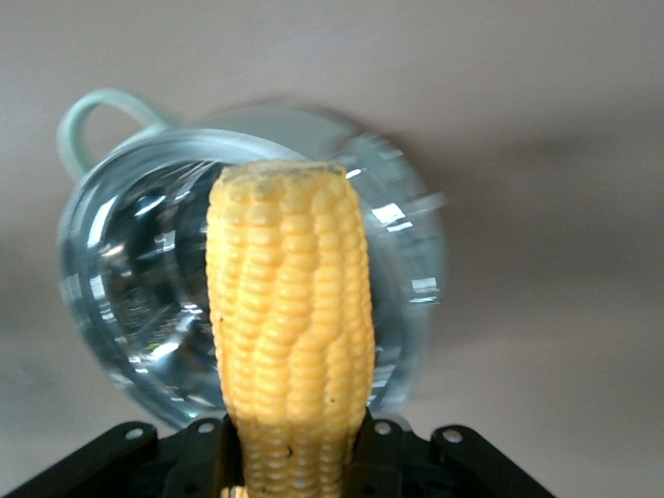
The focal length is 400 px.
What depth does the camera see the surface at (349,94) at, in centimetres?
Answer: 30.9cm
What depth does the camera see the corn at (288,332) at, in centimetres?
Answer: 10.8cm
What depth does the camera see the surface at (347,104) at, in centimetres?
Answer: 31.2cm
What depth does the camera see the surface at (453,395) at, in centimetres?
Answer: 39.7cm
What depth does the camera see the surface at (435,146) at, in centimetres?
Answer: 31.0cm
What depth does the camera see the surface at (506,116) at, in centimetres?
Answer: 29.1cm
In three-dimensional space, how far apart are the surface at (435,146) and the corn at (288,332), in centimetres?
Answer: 24.4cm
